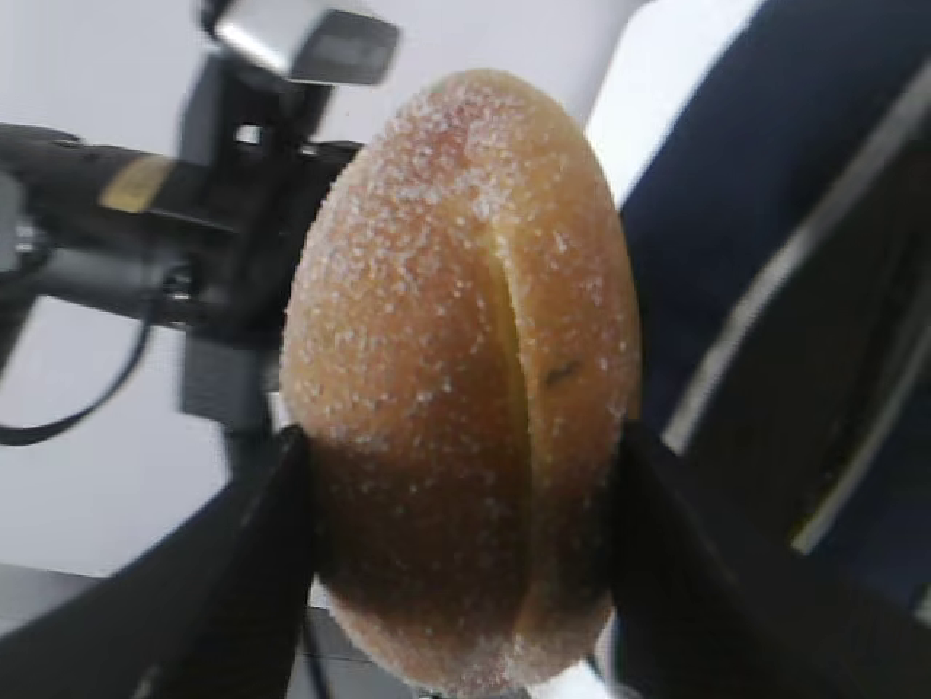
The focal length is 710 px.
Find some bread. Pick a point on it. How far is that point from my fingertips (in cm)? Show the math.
Where the fingertips would meet: at (461, 472), depth ≈ 12.1 cm
Bread: at (460, 360), depth ≈ 9.7 cm
Forward = object depth - fingertip depth = 9.7 - 12.1 = -2.4 cm
Right of the fingertips ≈ 0.0 cm
Down from the fingertips ≈ -2.0 cm
Distance = √(forward² + right² + down²) = √((-2.4)² + 0.0² + (-2.0)²) = 3.1 cm
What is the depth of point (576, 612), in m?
0.110
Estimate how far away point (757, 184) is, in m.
0.188
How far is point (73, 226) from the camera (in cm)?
23.6
